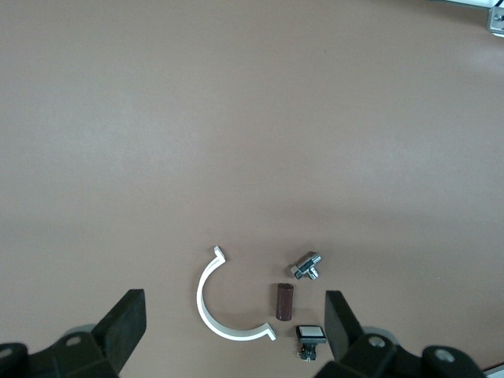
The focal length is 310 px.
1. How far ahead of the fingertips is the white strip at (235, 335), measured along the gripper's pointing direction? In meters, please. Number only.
0.372
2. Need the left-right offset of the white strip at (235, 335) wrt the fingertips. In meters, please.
left 0.026
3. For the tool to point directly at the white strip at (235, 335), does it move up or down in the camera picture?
down
